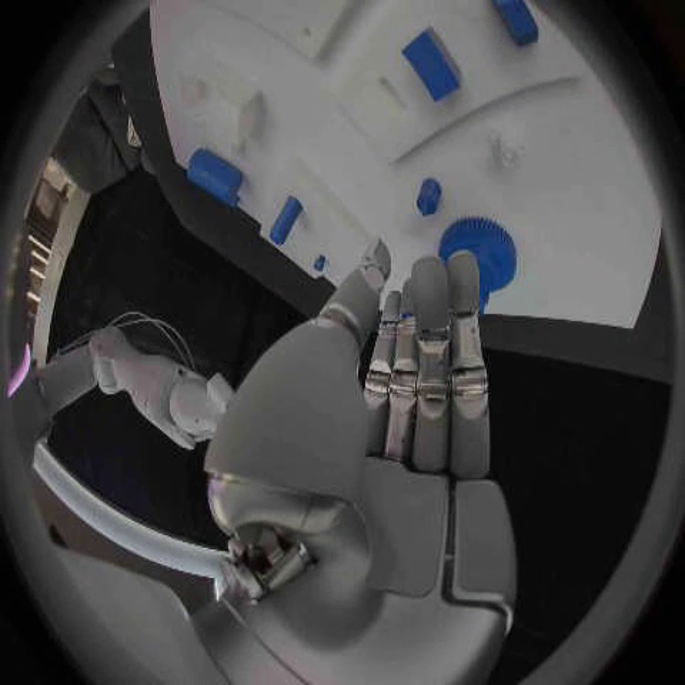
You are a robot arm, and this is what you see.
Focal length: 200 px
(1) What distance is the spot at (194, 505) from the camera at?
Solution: 97.6 cm
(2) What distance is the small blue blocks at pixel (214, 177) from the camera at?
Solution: 15.0 cm
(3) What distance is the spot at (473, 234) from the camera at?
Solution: 10.7 cm
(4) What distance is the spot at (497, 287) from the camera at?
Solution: 12.4 cm
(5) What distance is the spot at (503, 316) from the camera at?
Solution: 18.3 cm
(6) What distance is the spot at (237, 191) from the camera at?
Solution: 18.7 cm
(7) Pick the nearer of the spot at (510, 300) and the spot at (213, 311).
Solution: the spot at (510, 300)
